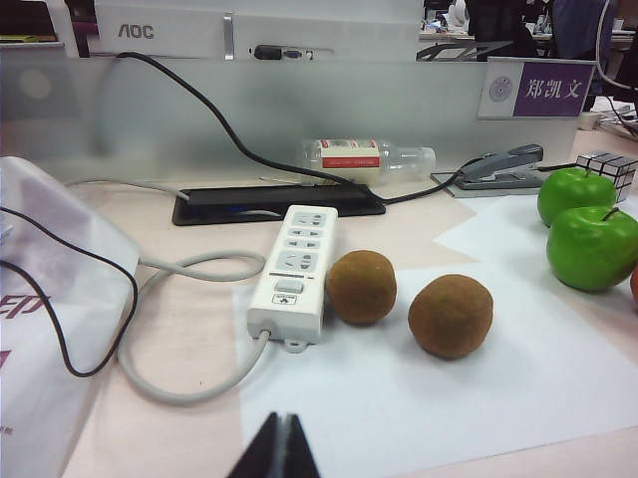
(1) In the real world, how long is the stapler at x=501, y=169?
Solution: 10.8 cm
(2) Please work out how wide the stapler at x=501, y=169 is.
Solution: 5.0 cm
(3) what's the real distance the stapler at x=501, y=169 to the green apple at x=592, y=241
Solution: 27.0 cm
